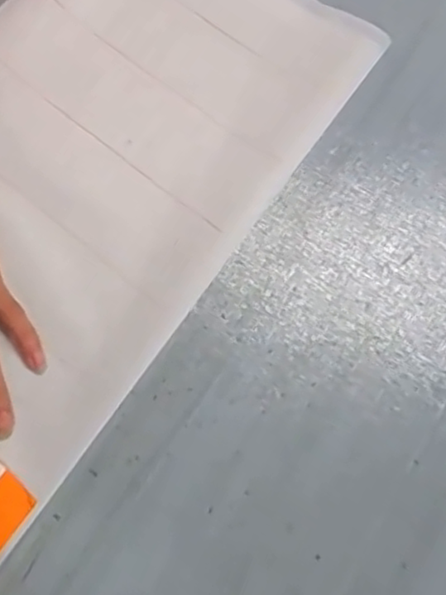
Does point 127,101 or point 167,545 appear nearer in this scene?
point 167,545

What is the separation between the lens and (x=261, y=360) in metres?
0.452

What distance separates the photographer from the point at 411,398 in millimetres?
462

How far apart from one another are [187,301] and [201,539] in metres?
0.138

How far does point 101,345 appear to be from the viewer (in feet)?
1.425

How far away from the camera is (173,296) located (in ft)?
1.442

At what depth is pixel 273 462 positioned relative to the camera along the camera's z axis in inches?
17.36

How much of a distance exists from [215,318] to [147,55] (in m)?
0.200

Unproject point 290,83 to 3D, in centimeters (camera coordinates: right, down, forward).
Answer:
(4.9, -15.7, 47.8)

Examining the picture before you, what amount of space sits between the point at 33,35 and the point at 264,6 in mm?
179

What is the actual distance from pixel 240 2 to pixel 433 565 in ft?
1.297

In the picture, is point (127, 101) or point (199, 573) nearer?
point (199, 573)

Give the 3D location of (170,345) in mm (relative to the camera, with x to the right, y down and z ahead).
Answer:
(-36, 29, 441)

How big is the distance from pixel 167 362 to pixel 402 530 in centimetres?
16.9

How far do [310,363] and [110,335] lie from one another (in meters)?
0.131

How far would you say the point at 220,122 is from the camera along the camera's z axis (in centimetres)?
47.0

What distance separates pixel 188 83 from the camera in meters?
0.473

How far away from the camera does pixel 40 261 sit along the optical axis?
1.439 feet

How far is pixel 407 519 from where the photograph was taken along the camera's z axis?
0.448 metres

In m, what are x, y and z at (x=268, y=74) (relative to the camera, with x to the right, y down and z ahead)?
(0.034, -0.165, 0.479)
